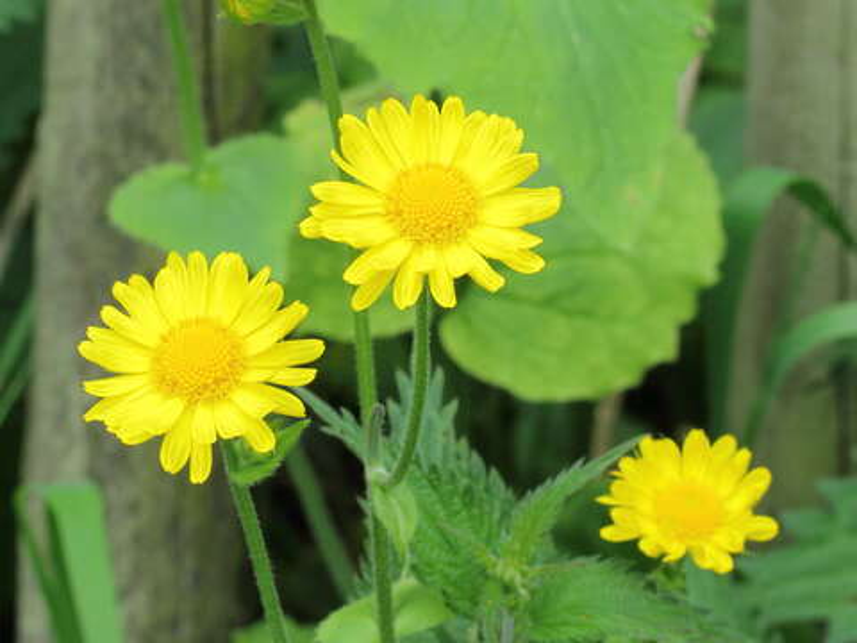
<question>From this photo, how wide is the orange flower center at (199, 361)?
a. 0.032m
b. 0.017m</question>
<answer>b</answer>
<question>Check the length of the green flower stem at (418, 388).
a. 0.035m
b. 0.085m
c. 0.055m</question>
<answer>a</answer>
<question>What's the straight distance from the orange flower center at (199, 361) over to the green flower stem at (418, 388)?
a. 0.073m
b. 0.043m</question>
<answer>b</answer>
